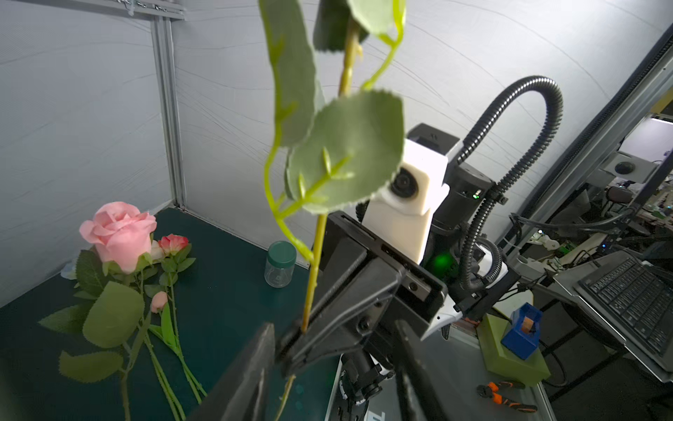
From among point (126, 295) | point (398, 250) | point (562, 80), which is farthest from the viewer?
point (562, 80)

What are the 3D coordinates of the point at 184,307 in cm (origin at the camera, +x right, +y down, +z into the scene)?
(-37.9, 25.0, 60.0)

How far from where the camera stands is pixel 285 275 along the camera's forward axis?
68.8 centimetres

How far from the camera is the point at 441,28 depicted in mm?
471

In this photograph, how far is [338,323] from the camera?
124mm

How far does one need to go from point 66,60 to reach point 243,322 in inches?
25.70

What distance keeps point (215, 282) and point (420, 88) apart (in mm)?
714

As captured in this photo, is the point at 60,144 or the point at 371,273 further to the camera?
the point at 60,144

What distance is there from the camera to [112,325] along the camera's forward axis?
217 millimetres

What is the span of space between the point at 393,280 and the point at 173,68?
828 millimetres

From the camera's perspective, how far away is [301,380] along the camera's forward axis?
543mm

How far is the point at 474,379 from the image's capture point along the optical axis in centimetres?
64.2

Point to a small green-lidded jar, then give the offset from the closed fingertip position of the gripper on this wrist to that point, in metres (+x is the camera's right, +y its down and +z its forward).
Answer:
(280,262), offset (-0.146, 0.104, 0.561)

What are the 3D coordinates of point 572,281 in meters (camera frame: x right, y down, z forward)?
(0.464, 0.141, 0.455)

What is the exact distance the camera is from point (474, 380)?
642 mm

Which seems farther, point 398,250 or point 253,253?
point 253,253

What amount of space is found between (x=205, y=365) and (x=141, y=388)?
0.112 m

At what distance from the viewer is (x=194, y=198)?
2.870ft
